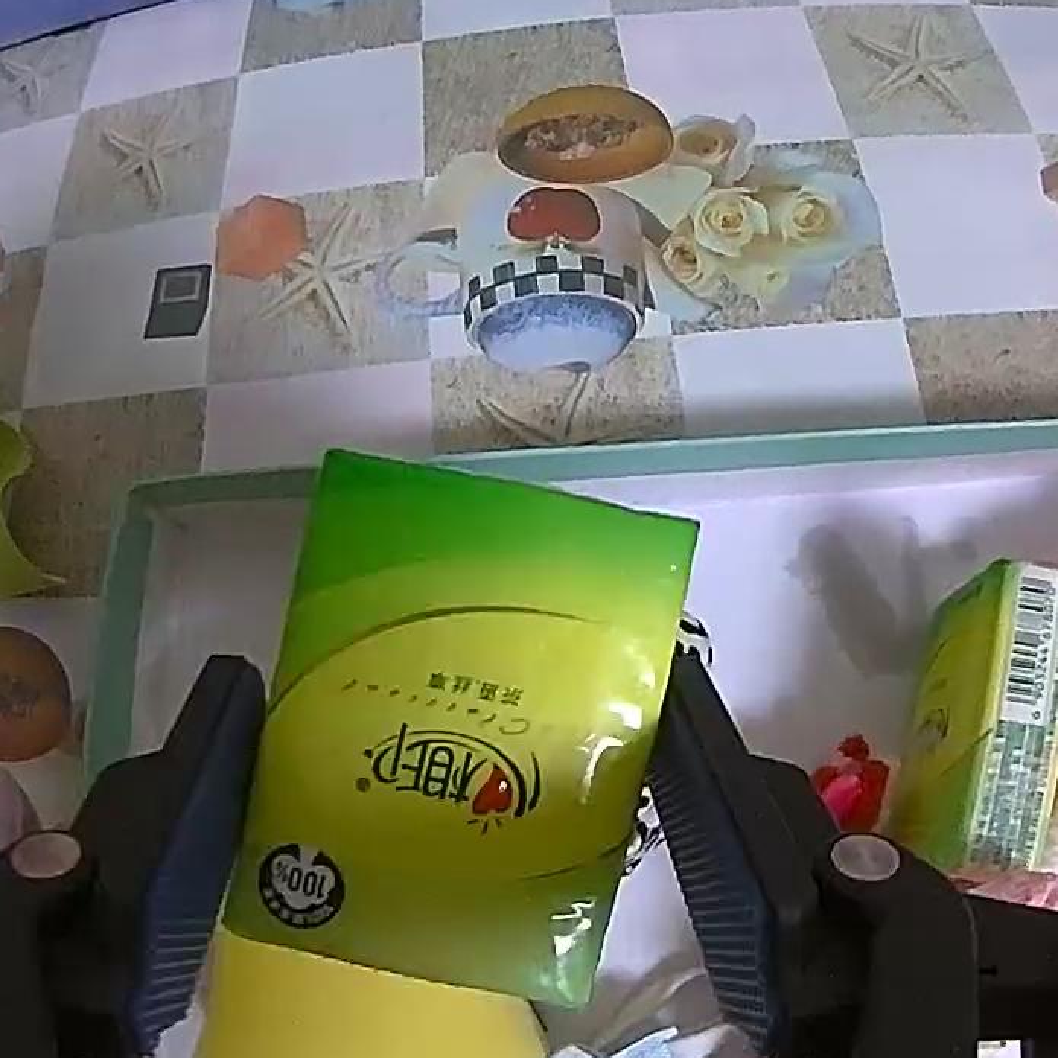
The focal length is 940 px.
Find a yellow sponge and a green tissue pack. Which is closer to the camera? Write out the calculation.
Yellow sponge: pixel (367, 1034), depth ≈ 16.3 cm
Green tissue pack: pixel (474, 714), depth ≈ 10.3 cm
Depths: 10.3 < 16.3
Closer to the camera: green tissue pack
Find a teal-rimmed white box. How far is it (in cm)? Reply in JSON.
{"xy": [885, 448], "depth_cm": 20.4}
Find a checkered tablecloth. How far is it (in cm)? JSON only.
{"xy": [885, 273], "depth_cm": 24.3}
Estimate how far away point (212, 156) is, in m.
0.302
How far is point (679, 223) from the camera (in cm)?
25.9
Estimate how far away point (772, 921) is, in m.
0.070
